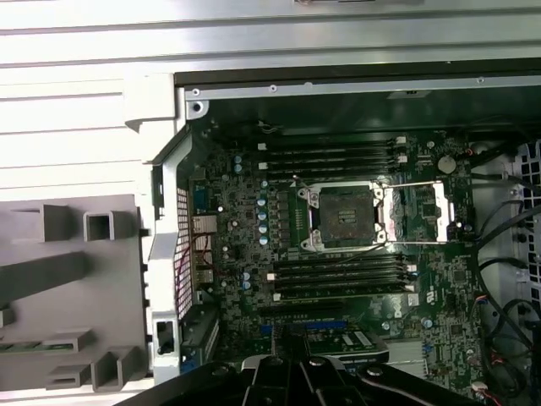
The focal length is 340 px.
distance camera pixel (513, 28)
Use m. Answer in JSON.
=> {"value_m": 0.385}
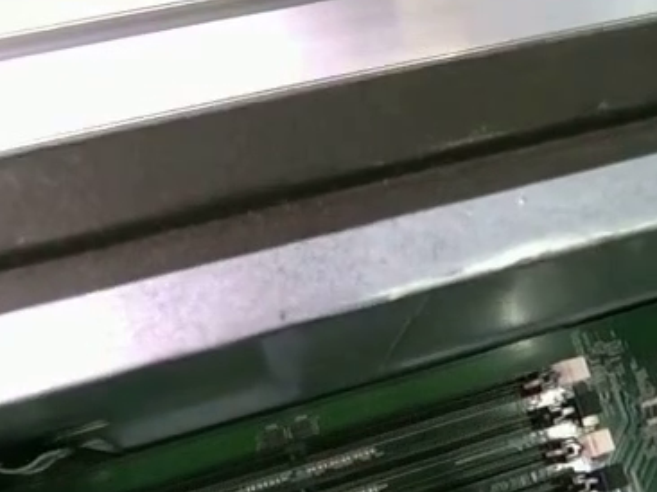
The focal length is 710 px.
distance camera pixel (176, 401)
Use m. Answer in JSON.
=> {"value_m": 0.158}
